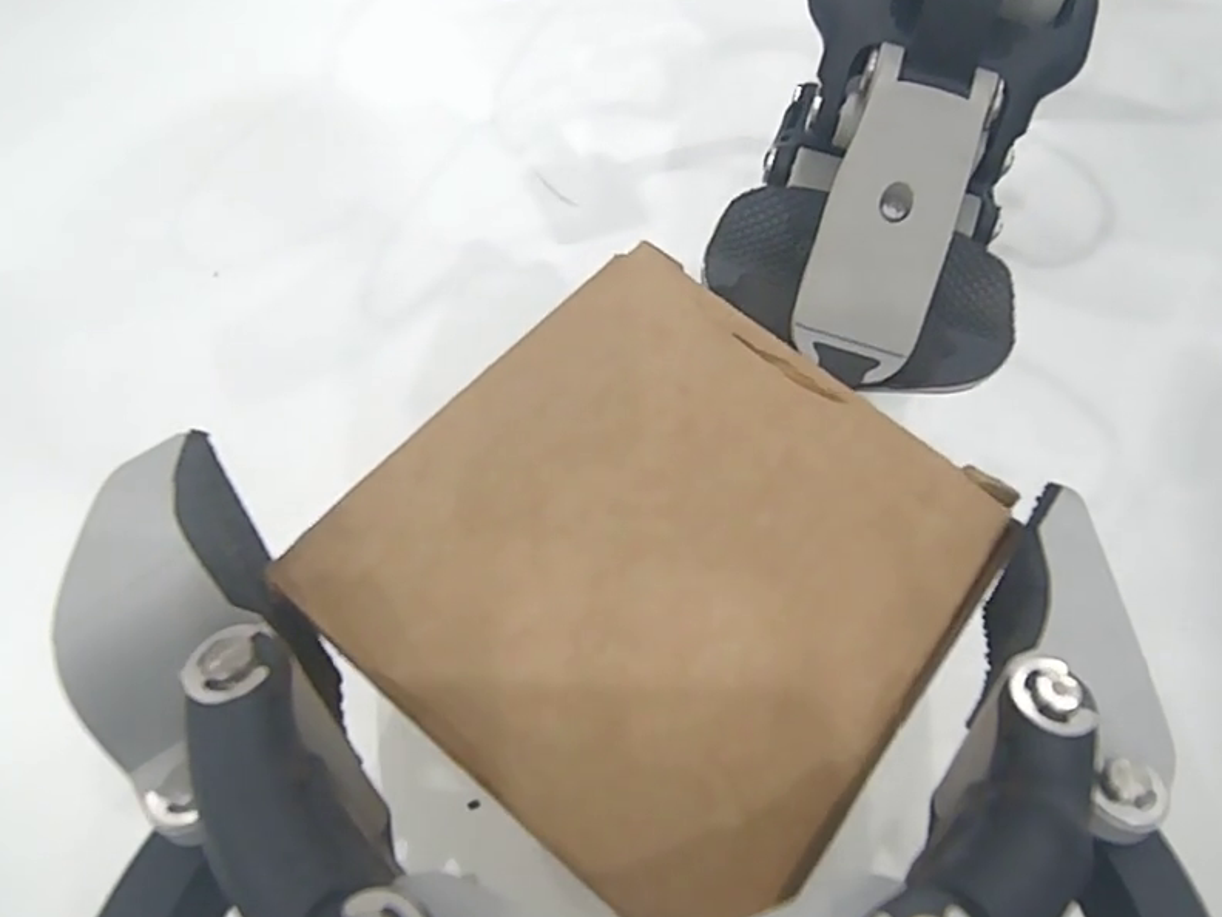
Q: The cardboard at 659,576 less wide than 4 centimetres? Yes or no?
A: No
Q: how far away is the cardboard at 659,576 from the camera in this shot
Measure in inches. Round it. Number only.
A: 4
